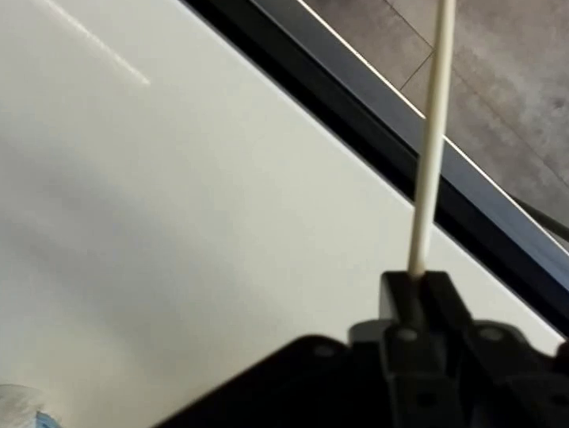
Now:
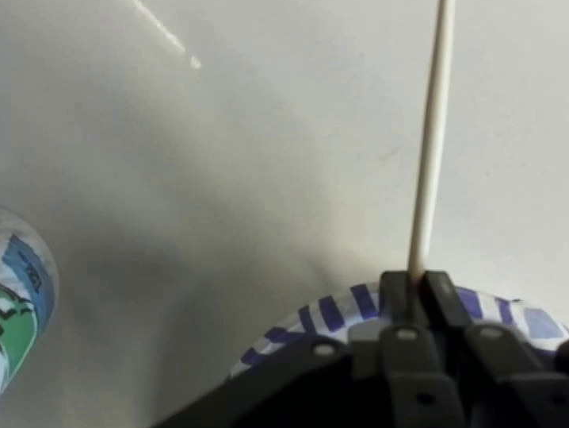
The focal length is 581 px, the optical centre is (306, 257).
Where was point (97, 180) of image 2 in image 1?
[85, 362]
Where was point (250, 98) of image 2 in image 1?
[179, 303]
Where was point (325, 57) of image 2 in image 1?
[225, 274]
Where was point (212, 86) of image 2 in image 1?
[154, 299]
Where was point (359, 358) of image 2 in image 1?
on the gripper
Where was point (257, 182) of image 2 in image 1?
[192, 350]
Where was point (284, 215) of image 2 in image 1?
[212, 368]
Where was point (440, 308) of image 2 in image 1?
on the gripper
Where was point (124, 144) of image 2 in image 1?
[100, 339]
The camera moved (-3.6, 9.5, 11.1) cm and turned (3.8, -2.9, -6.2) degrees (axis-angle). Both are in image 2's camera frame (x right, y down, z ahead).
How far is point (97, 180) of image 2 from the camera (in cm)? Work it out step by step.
Same point in image 1: (85, 362)
Lens distortion: small
Without the rotation = (85, 362) rotated by (-3.8, 2.9, 6.2) degrees = (103, 377)
Shift in y = 377 - 180 = 197 px
Pixels from centre = 377 - 257 = 120 px
Depth = (focal length * move down - pixels from centre * move ahead) / shift = (581 * 9.5 - 120 * 11.1) / 197 = (5519.5 - 1332) / 197 = 4187.5 / 197 = 21.3 cm
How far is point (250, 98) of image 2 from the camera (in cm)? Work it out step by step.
Same point in image 1: (179, 303)
Lens distortion: small
Without the rotation = (179, 303) rotated by (-3.8, 2.9, 6.2) degrees = (202, 329)
Shift in y = 329 - 98 = 231 px
Pixels from centre = 329 - 257 = 72 px
Depth = (focal length * move down - pixels from centre * move ahead) / shift = (581 * 9.5 - 72 * 11.1) / 231 = (5519.5 - 799.2) / 231 = 4720.3 / 231 = 20.4 cm
